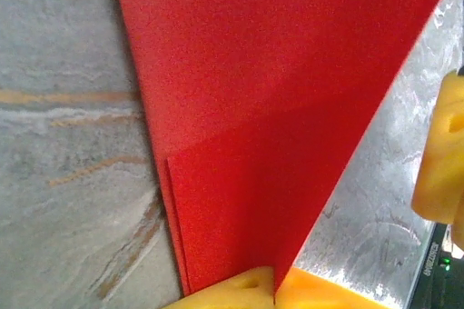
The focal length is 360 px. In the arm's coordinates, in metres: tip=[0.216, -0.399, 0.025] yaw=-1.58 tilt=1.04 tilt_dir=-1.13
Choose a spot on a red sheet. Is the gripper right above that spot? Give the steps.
Red sheet: pixel (271, 70)
Spot straight below the gripper: (242, 278)
Error right in the picture: about -0.004 m
Error up in the picture: about 0.055 m
Picture right, in the arm's axes = (cos(yaw), sin(yaw)) = (cos(-1.58), sin(-1.58)) = (-0.009, -1.000)
Picture up, in the arm's axes = (-sin(yaw), cos(yaw)) = (1.000, -0.009)
Move = error right * picture right + error up * picture up = -0.004 * (-0.009, -1.000) + 0.055 * (1.000, -0.009) = (0.055, 0.004) m
Target = tip + move = (0.216, -0.399) + (0.055, 0.004) = (0.271, -0.395) m
Length of the move = sqrt(0.055^2 + 0.004^2) = 0.055 m
Lined up (within 0.02 m)? 0.055 >= 0.02, so no
